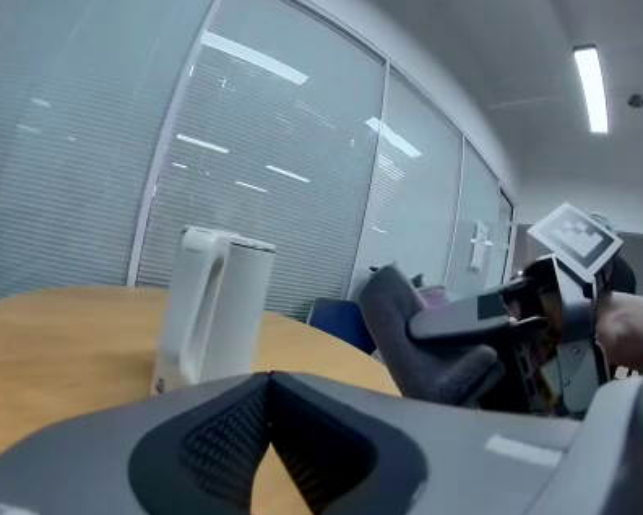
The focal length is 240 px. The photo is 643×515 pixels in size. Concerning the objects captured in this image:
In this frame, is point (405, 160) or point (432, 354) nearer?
point (432, 354)

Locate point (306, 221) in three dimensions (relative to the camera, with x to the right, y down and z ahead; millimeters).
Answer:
(-75, -179, 1215)

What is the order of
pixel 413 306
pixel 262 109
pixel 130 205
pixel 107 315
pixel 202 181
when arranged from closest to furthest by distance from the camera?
pixel 413 306, pixel 107 315, pixel 130 205, pixel 202 181, pixel 262 109

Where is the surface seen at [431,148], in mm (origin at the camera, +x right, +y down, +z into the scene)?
(866, -825, 1784)

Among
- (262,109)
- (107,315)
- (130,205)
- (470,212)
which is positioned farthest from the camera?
(470,212)

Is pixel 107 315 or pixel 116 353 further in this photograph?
pixel 107 315

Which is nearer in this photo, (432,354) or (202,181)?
(432,354)

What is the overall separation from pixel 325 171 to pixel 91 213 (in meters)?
1.087

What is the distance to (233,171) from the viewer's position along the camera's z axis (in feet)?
3.193

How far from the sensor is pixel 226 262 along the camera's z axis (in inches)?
10.46

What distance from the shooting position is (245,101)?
37.74 inches

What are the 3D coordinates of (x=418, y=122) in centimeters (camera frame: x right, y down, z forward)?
(73.9, -97.8, 166.9)

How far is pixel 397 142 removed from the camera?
1544 millimetres

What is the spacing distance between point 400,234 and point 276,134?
3.356 ft

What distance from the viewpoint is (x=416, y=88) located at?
64.12 inches

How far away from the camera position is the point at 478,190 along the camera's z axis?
2352 millimetres

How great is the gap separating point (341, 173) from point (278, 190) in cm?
39.9

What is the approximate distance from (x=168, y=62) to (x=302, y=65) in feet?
2.223

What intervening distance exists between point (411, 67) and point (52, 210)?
7.782 feet

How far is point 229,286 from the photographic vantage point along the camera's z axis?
0.891 ft

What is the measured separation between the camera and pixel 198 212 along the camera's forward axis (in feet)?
2.993

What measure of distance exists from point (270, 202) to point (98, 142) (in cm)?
76.9

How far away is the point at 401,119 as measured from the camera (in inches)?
61.49
